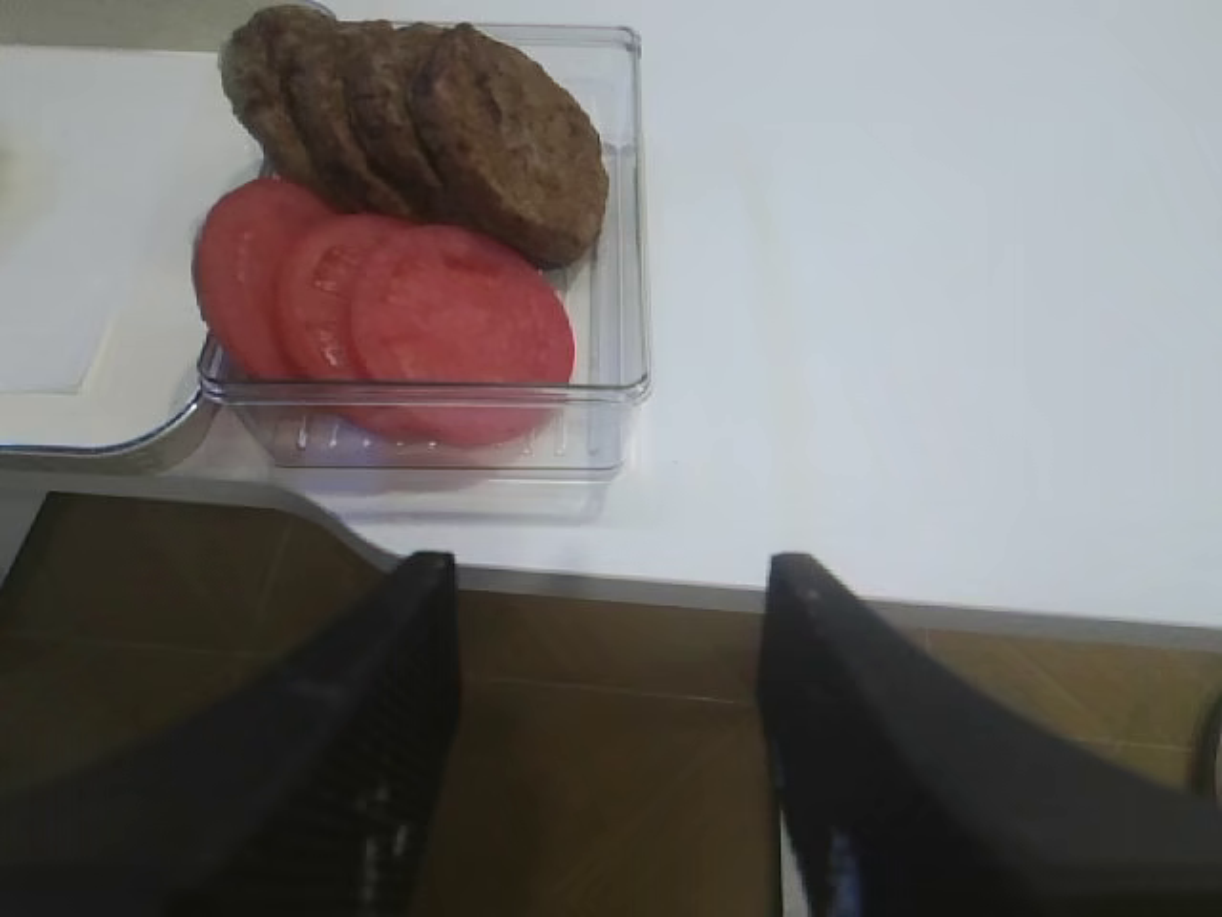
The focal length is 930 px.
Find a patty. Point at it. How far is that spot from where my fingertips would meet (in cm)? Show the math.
Where the fingertips would meet: pixel (612, 620), depth ≈ 12.2 cm
Patty: pixel (516, 151), depth ≈ 34.6 cm
Ahead = object depth - fingertip depth = 34.6 - 12.2 = 22.4 cm
Right of the fingertips ≈ -3.6 cm
Down from the fingertips ≈ -12.8 cm
Total distance = sqrt(ahead^2 + right^2 + down^2) = sqrt(22.4^2 + (-3.6)^2 + (-12.8)^2) = 26.0 cm
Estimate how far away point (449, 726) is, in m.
0.117
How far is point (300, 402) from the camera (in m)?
0.275
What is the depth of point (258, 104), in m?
0.319
